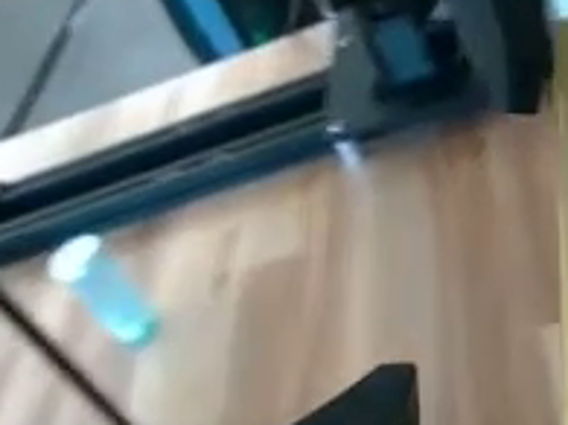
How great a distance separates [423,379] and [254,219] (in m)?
0.199

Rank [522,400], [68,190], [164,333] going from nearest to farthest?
1. [522,400]
2. [164,333]
3. [68,190]

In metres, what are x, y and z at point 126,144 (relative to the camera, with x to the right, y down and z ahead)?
(-0.104, -0.047, 0.709)

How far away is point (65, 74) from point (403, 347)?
2988 mm

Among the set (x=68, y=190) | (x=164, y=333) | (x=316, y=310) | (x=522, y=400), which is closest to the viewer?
(x=522, y=400)

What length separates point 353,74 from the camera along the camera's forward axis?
0.617 m

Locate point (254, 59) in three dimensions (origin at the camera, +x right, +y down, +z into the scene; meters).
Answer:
(-0.018, -0.117, 0.753)

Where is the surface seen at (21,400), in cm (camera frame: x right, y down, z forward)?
(-14.0, 10.5, 56.7)

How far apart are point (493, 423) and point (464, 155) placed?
198mm

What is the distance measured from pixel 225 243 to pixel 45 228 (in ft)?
0.485

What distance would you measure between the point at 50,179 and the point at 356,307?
30.8 centimetres

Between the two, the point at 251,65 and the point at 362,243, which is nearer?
the point at 362,243

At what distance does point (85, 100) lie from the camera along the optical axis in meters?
3.075

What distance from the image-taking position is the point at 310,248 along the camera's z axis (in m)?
0.546

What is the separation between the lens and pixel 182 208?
64.7 cm

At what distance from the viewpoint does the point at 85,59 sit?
10.952 ft

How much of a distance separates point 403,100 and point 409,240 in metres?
0.107

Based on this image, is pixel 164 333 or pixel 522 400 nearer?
pixel 522 400

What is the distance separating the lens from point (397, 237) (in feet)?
1.687

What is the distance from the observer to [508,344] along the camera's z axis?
16.35 inches

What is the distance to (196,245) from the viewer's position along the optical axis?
1.977 ft

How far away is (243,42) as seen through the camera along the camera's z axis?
1791 mm

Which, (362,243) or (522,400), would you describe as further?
(362,243)
